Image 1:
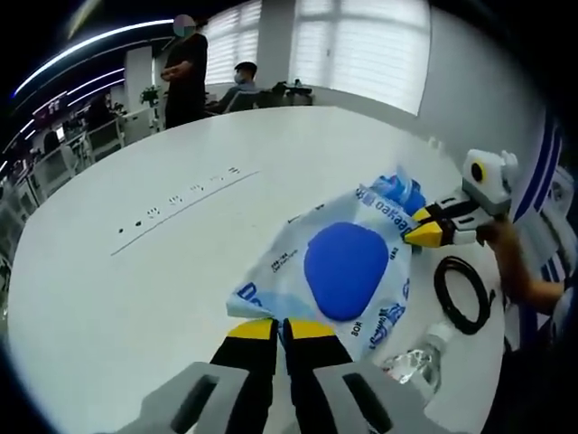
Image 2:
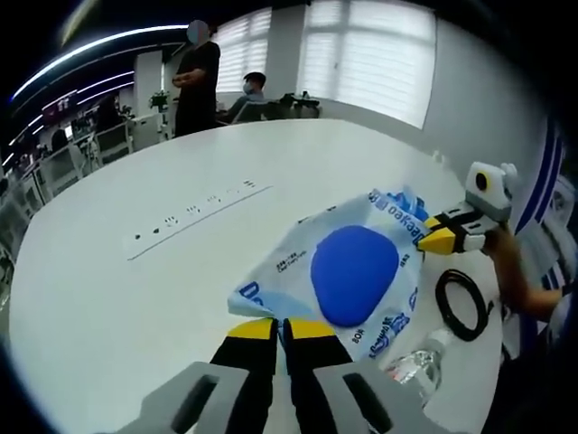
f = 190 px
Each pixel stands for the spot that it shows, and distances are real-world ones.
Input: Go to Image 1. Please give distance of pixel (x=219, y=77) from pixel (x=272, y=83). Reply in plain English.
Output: About 1.45 meters.
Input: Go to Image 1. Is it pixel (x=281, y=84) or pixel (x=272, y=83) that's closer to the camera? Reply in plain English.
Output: Pixel (x=281, y=84) is nearer.
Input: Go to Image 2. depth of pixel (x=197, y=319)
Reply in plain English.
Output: I'd say 0.17 meters.
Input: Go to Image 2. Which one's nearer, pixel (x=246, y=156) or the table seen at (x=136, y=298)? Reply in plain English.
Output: The nearer one is the table seen at (x=136, y=298).
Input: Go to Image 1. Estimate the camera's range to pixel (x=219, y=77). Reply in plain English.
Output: Roughly 2.73 meters.
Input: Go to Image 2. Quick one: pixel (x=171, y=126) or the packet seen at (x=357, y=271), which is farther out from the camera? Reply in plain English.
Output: I think pixel (x=171, y=126).
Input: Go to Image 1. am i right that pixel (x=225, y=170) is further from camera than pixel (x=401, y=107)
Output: No
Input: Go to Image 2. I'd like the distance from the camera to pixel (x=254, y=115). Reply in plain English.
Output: Somewhere near 1.95 meters.
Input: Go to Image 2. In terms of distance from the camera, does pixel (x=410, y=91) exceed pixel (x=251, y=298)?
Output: Yes
